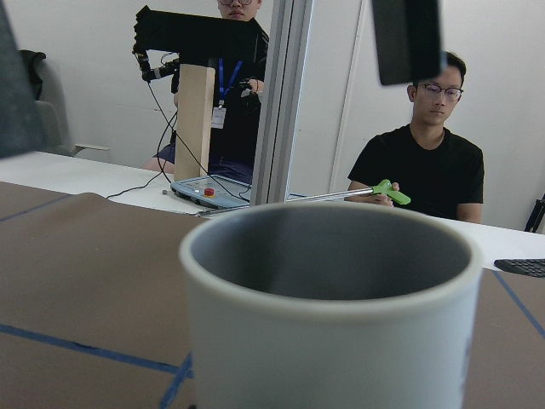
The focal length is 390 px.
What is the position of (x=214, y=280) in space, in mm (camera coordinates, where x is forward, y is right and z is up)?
(87, -13, -17)

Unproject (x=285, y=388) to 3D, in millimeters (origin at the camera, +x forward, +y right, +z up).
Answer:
(78, 2, -37)

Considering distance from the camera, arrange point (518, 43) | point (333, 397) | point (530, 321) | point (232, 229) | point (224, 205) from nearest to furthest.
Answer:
point (333, 397) < point (232, 229) < point (530, 321) < point (224, 205) < point (518, 43)

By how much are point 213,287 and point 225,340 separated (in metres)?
0.01

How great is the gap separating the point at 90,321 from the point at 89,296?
0.169 feet

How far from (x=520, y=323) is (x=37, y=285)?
0.60 m

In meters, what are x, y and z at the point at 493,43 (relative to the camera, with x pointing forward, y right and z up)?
(2.248, 1.260, 0.913)

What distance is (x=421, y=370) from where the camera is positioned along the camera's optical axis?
0.263 ft

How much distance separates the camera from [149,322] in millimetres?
417

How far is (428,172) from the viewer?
1.49 meters

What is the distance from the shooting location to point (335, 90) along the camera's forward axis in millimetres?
2428

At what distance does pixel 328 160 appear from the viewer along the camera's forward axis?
253.1 centimetres

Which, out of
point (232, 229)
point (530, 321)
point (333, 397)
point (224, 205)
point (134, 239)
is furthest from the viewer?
point (224, 205)

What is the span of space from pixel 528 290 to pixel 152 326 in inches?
22.06

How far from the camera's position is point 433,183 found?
58.47 inches

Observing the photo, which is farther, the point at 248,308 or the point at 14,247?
the point at 14,247

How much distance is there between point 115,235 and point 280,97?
1.122 feet

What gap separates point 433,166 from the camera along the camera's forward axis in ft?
4.88

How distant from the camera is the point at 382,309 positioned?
3.01 inches

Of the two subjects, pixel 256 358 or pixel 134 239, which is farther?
pixel 134 239

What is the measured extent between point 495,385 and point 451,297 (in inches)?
14.91

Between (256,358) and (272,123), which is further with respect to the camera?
(272,123)

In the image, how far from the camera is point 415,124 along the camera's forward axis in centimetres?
152.5
